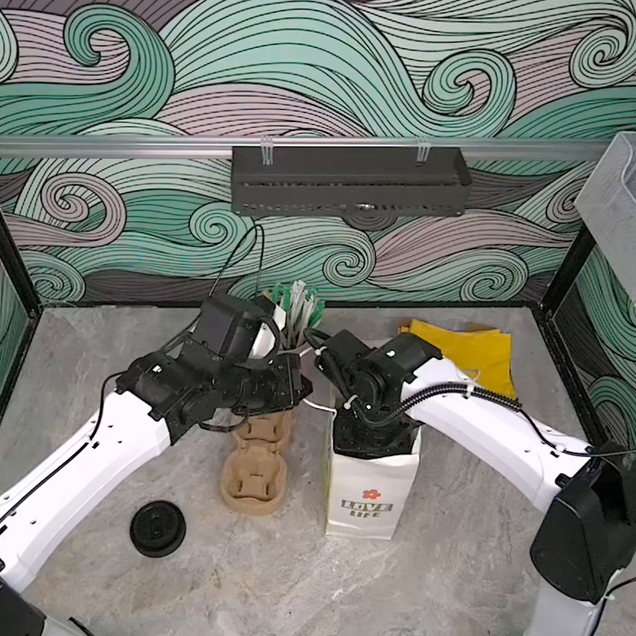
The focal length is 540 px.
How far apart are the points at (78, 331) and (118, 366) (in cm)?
14.6
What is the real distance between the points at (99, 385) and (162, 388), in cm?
61.9
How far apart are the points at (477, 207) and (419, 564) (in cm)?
68.7
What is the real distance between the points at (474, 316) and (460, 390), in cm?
72.5
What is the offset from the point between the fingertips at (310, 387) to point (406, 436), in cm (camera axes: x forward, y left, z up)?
-4.6, -12.0, -6.0
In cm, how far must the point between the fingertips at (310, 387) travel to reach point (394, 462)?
14.8
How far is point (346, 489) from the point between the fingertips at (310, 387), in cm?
16.4
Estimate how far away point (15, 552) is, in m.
0.42
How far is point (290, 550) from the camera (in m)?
0.88
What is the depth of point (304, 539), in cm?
89.0
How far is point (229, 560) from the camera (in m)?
0.87
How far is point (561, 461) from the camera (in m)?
0.48
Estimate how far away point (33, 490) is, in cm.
44.8
